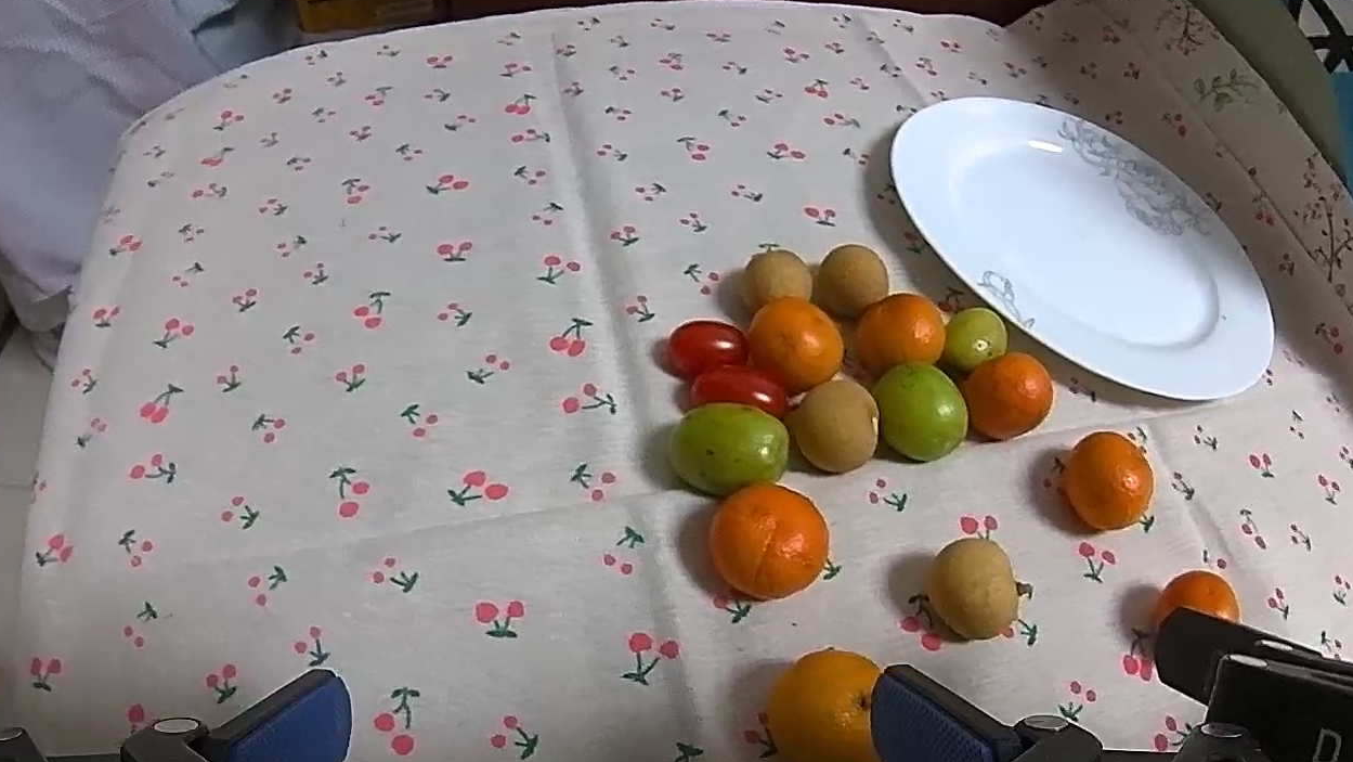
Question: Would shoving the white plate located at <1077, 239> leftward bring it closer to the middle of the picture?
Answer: Yes.

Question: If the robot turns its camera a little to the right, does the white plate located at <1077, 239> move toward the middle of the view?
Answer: Yes.

